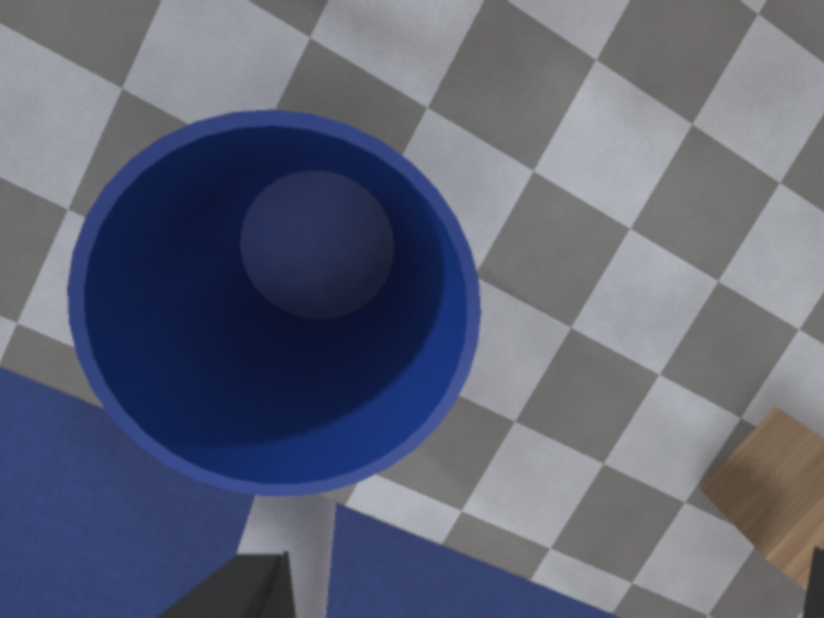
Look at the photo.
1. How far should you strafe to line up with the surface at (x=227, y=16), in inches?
Left by 3.5 inches
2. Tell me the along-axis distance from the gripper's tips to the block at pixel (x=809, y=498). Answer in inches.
Roughly 4.9 inches
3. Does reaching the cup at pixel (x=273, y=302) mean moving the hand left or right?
Left
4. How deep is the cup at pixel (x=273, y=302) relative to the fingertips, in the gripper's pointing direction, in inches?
Roughly 5.5 inches
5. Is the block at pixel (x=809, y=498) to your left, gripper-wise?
No
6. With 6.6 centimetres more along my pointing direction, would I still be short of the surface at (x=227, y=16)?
Yes
